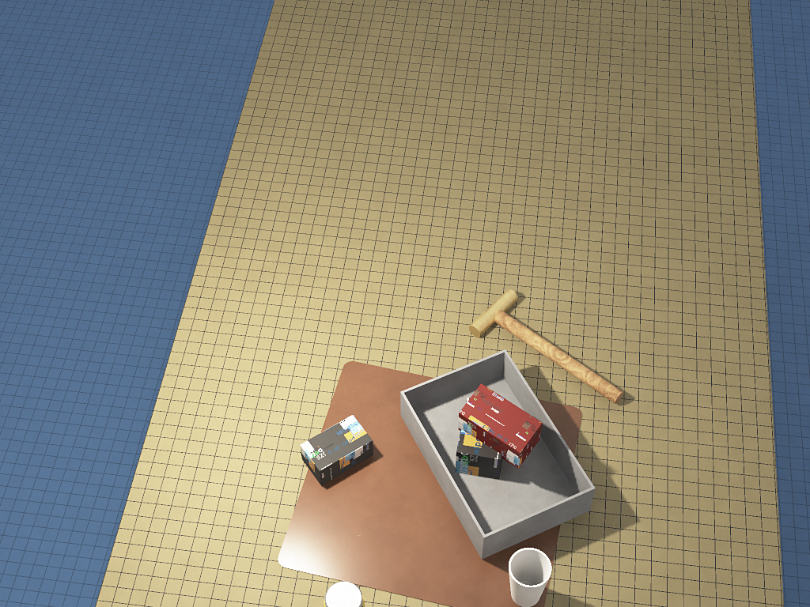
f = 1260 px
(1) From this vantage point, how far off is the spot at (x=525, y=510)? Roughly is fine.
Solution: 7 feet
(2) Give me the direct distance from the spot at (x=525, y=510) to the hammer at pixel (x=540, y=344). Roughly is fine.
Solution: 1 foot
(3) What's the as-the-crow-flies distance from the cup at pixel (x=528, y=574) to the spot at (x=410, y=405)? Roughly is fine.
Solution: 1 foot
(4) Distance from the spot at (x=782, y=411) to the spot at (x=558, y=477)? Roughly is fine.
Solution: 4 feet
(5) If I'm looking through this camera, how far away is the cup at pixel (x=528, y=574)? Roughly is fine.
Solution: 6 feet
